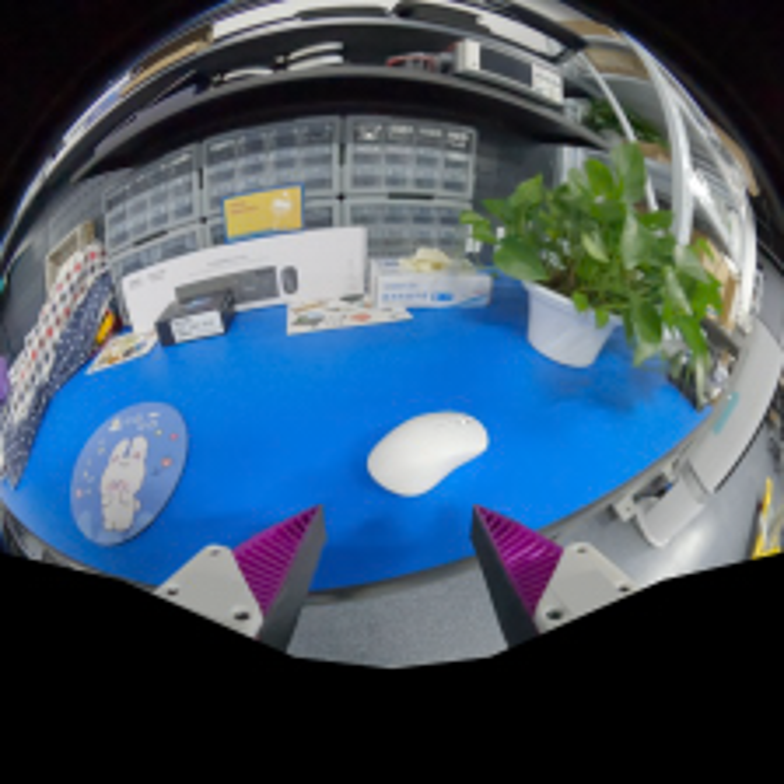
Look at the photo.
width (the mouse located at column 421, row 453) (meters): 0.061
proximity winner the mouse located at column 421, row 453 vs the white box located at column 390, row 285: mouse
